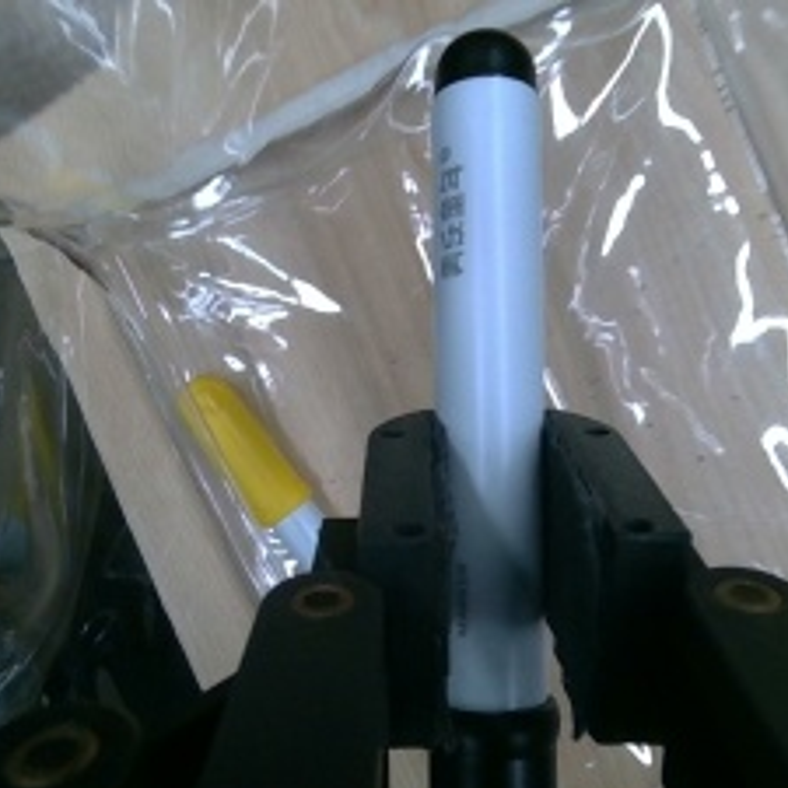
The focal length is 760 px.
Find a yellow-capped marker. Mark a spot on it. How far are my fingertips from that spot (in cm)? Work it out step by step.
Where the fingertips would meet: pixel (482, 464), depth ≈ 11.2 cm
Yellow-capped marker: pixel (246, 457), depth ≈ 21.8 cm
Forward = object depth - fingertip depth = 21.8 - 11.2 = 10.6 cm
Right of the fingertips ≈ -5.9 cm
Down from the fingertips ≈ 0.4 cm
Total distance = sqrt(forward^2 + right^2 + down^2) = sqrt(10.6^2 + (-5.9)^2 + 0.4^2) = 12.1 cm
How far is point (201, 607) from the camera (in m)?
0.231
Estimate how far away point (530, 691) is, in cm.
9.6
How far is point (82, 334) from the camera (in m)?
0.224
